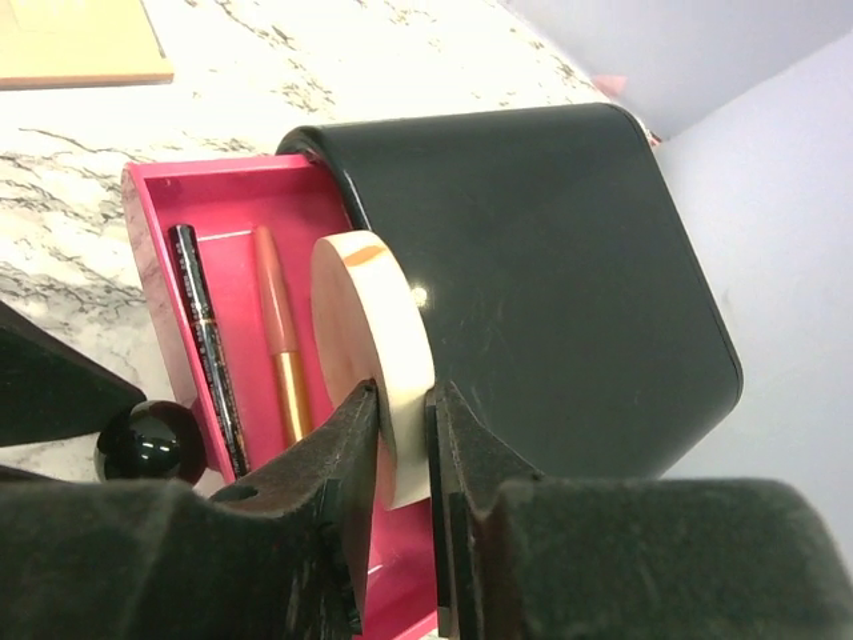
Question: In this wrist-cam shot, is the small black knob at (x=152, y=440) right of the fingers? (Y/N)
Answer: N.

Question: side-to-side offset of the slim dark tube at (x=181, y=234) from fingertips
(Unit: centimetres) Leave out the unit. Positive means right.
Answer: -8.1

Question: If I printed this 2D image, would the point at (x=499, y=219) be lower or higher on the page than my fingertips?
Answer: Higher.

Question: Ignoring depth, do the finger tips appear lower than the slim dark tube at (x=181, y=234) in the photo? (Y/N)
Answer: Y.

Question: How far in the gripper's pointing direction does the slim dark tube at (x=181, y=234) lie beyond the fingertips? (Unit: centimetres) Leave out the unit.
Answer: 6.0

